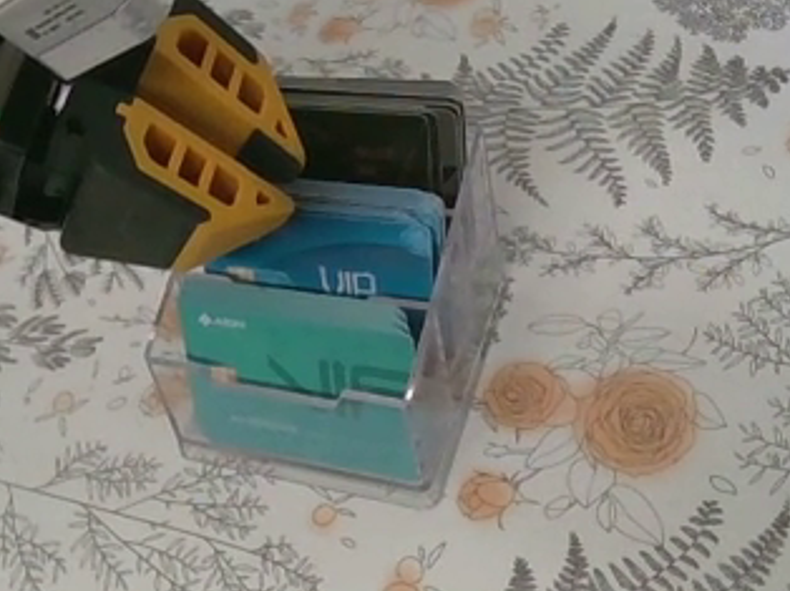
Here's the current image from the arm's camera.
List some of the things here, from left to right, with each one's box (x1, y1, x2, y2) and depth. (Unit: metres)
- clear plastic box: [146, 131, 506, 508], 0.327 m
- teal card: [179, 274, 423, 483], 0.335 m

